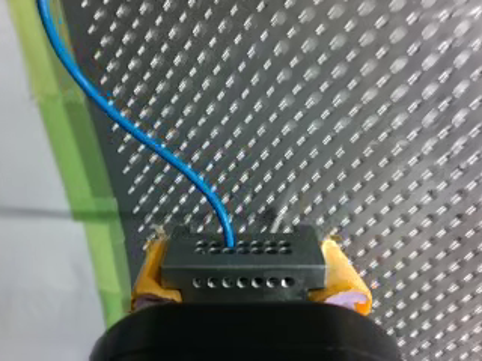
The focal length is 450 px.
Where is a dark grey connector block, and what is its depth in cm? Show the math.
Position in the image: (241, 273)
Opposite edges: (161, 267), (324, 262)
Size in pixels = √((324 - 161)² + (267 - 262)²) = 163 px
Real size ≈ 4.0 cm
Depth = focal length · real size / size in pixels = 450 · 4.0 / 163 = 11.0 cm
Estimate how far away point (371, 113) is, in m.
0.331
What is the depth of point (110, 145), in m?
0.401
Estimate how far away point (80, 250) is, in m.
0.463
